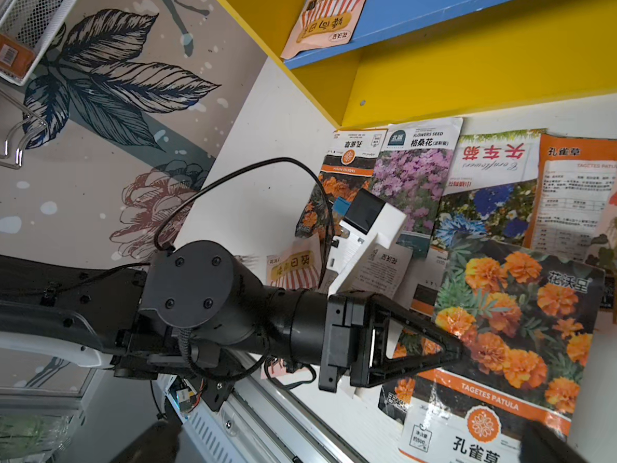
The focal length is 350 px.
For alignment with the glossy marigold-print seed packet located at [517, 320], what lateral step should the arm take? right 13.1 centimeters
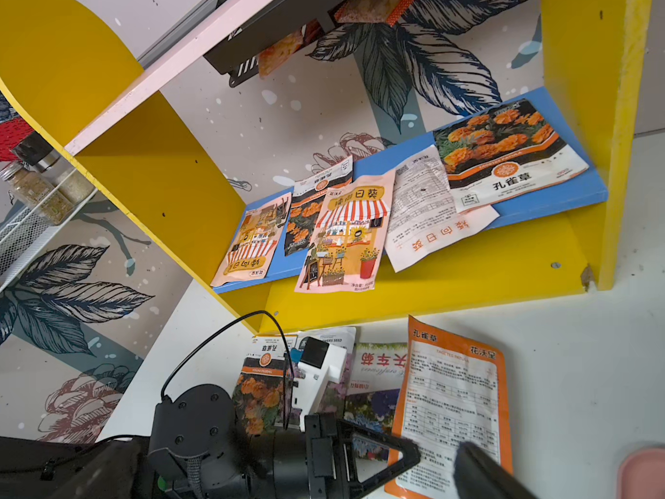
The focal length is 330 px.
For alignment with the orange-bordered marigold seed bag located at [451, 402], what lateral step should the arm take? right 18.0 centimeters
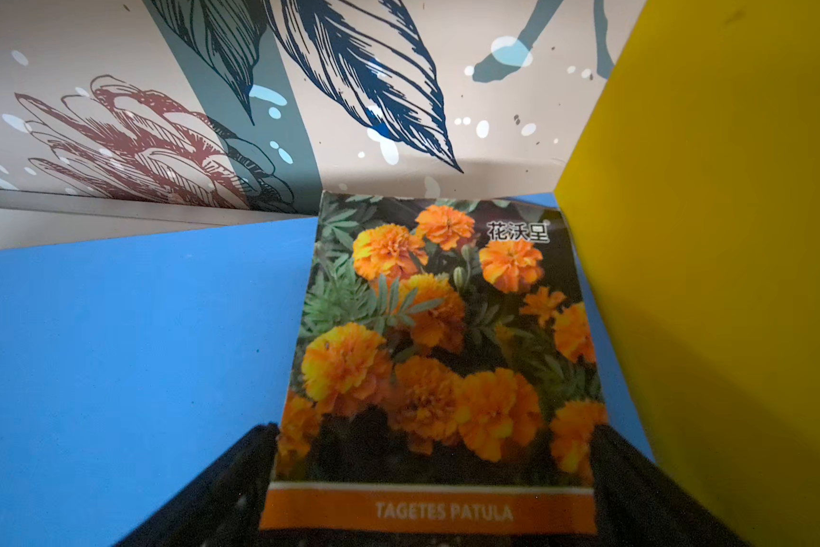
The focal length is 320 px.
For alignment with the seed bag located at [439, 345], what lateral step should the arm take? right 0.4 centimeters
